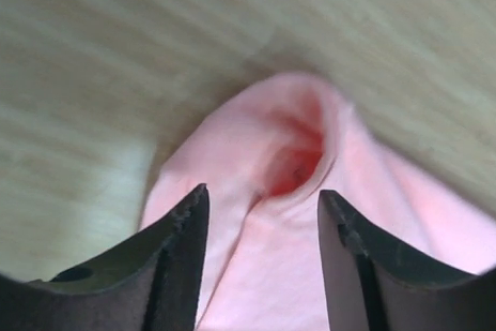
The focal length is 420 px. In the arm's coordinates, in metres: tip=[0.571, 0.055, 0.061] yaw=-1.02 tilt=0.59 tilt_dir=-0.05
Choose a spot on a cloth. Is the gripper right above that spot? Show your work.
Cloth: pixel (290, 139)
Going straight down, the gripper lands at: (237, 155)
Offset right in the picture: about 0.024 m
Offset up in the picture: about 0.004 m
Picture right, in the arm's axes = (cos(yaw), sin(yaw)) = (cos(-1.02), sin(-1.02)) = (0.523, -0.852)
Picture up, in the arm's axes = (-sin(yaw), cos(yaw)) = (0.852, 0.523)
Move = offset right * picture right + offset up * picture up = 0.024 * (0.523, -0.852) + 0.004 * (0.852, 0.523) = (0.016, -0.018) m
Goal = tip + move = (0.571, 0.055) + (0.016, -0.018) = (0.587, 0.037) m
Length of the move = sqrt(0.016^2 + (-0.018)^2) = 0.024 m
Lined up (within 0.02 m)? 0.024 >= 0.02, so no
